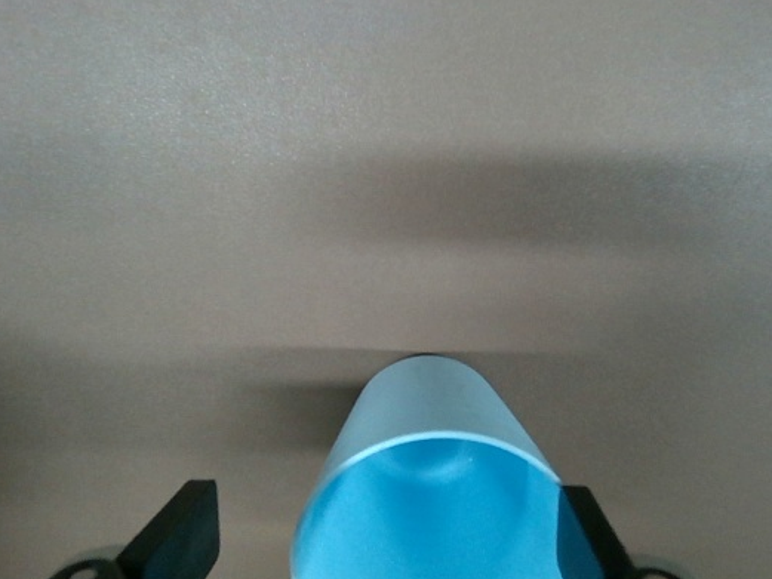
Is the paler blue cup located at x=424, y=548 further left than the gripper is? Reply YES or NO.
NO
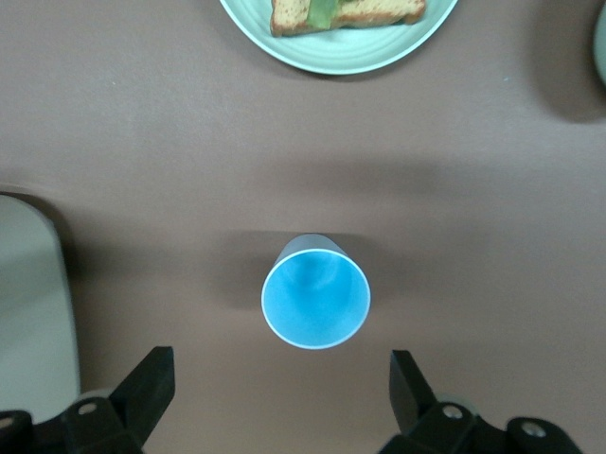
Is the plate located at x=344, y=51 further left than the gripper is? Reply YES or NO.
NO
